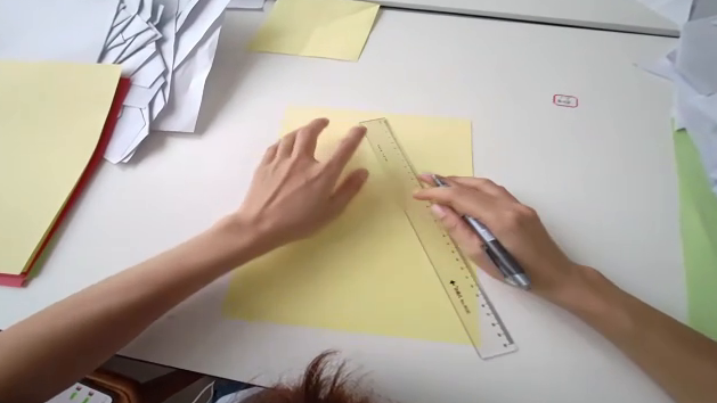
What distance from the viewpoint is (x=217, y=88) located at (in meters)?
0.41

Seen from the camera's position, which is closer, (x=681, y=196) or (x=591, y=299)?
(x=591, y=299)

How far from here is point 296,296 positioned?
311mm

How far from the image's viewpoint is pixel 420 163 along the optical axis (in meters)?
0.37

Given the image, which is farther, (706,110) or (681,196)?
(706,110)

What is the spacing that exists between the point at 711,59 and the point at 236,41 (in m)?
0.59

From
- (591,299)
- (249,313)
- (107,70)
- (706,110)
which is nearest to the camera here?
(591,299)

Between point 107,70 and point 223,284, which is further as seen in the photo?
point 107,70

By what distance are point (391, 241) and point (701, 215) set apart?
0.997 ft

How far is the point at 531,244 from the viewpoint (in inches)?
10.88

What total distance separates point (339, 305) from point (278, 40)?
1.419 ft

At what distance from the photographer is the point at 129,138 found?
36.3 cm

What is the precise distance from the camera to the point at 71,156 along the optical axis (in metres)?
0.35

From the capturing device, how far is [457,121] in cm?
40.5

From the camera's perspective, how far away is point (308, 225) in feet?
0.97

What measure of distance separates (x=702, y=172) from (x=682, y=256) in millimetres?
123

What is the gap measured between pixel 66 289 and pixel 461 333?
345 millimetres

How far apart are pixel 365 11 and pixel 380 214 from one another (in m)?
0.39

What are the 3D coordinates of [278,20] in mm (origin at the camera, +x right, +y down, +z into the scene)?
(-111, -332, 467)

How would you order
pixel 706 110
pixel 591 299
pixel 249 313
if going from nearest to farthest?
pixel 591 299 < pixel 249 313 < pixel 706 110

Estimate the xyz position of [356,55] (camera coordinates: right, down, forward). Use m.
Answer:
(-0.003, -0.249, 0.445)

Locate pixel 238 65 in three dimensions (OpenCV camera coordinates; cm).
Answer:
(-15.3, -22.8, 43.0)

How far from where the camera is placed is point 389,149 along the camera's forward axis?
383mm
